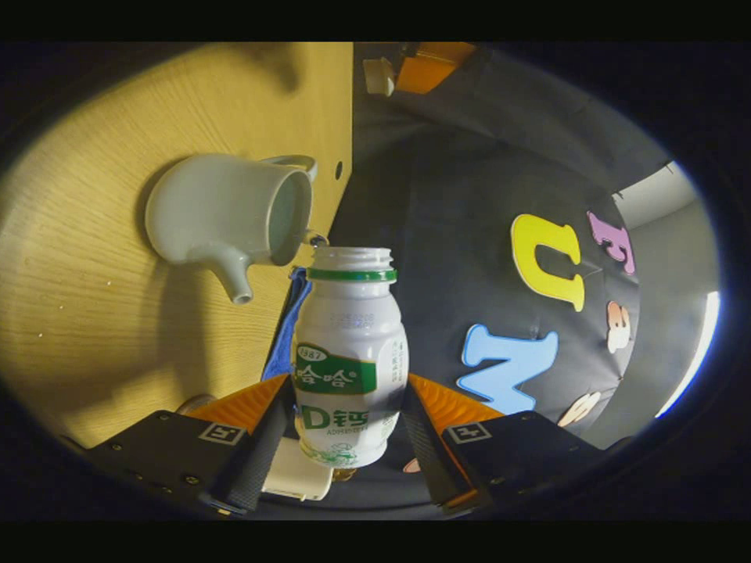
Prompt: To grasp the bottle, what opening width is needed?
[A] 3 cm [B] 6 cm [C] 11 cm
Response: B

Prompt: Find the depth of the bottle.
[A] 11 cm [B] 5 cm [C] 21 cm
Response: A

